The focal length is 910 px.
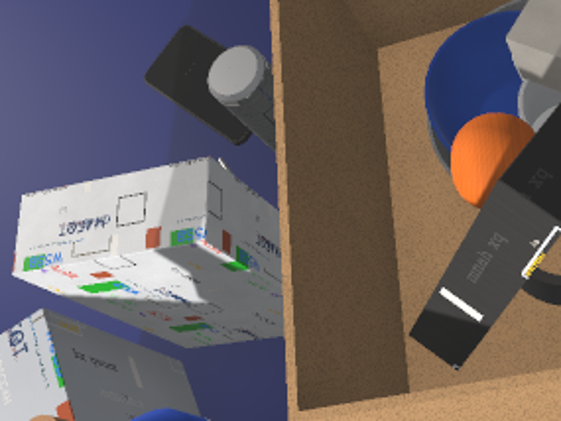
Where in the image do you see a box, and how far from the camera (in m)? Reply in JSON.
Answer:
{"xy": [524, 217], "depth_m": 0.437}

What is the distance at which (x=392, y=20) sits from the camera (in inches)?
32.89

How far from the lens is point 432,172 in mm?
800

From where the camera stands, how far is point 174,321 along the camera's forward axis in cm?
77.4

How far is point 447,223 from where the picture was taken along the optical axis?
77.5 cm

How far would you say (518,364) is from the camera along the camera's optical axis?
70.2 centimetres

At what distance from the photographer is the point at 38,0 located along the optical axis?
44.43 inches

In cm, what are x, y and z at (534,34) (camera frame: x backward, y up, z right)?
(-57.4, 11.3, 16.2)

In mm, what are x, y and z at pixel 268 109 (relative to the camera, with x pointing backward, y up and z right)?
(-787, 86, -9)

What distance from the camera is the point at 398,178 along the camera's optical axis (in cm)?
81.3

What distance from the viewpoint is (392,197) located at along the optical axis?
2.654 feet
